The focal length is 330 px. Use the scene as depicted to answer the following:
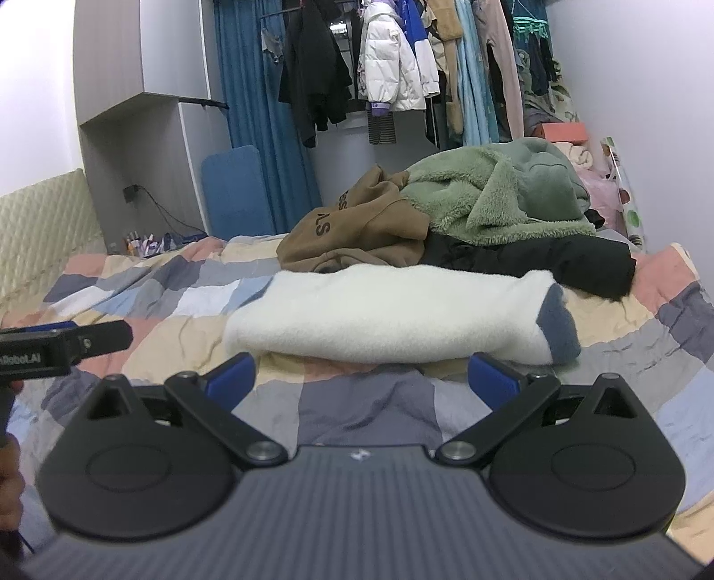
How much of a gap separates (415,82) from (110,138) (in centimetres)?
157.6

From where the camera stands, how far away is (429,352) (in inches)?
14.48

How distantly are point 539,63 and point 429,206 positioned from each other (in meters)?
1.321

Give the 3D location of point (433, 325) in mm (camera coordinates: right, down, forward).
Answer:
(81, 58, 373)

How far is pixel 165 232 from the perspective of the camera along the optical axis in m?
1.609

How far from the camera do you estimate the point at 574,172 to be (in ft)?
2.169

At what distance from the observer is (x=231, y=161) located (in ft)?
5.050

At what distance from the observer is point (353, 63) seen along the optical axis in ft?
5.213

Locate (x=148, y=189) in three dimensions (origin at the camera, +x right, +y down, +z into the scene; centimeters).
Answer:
(-118.7, -47.7, 151.1)

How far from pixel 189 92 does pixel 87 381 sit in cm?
161.2

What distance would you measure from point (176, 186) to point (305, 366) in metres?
1.549

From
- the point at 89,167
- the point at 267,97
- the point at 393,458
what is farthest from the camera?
the point at 267,97

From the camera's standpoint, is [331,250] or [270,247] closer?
[331,250]

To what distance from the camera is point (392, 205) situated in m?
0.659

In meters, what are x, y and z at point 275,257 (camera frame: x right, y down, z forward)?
(-0.249, -0.052, 0.913)

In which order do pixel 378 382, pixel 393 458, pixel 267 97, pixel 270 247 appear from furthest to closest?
pixel 267 97
pixel 270 247
pixel 378 382
pixel 393 458

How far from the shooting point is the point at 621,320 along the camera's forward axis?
392 millimetres

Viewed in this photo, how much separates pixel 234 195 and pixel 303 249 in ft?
3.561

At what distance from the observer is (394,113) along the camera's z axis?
2.106 m

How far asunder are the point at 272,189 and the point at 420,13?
59.17 inches

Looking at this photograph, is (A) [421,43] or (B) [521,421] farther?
(A) [421,43]

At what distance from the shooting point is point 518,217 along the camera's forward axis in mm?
617

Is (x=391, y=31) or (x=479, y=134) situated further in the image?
(x=479, y=134)
